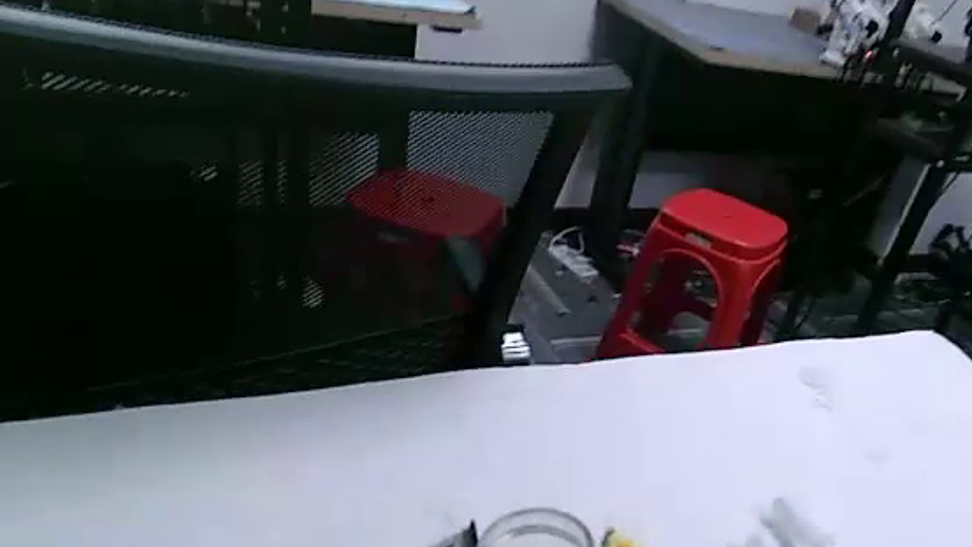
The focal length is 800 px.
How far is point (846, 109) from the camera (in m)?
2.270
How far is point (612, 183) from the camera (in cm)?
232.2
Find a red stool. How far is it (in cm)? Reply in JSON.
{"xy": [709, 231], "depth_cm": 172.0}
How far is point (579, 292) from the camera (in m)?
2.252
